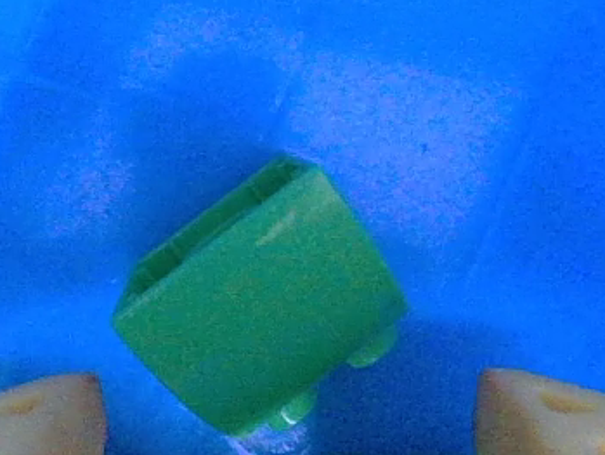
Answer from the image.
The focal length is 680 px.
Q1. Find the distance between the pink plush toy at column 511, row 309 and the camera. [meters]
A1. I can't spot any pink plush toy.

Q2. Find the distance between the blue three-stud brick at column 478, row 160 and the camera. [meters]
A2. I can't see the blue three-stud brick here.

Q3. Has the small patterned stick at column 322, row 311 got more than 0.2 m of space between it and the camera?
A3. I can't tell, because I don't see any small patterned stick.

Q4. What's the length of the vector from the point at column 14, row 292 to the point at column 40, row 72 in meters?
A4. They're about 0.035 m apart.

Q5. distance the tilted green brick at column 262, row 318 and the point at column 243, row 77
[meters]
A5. It comes to 0.040 m.

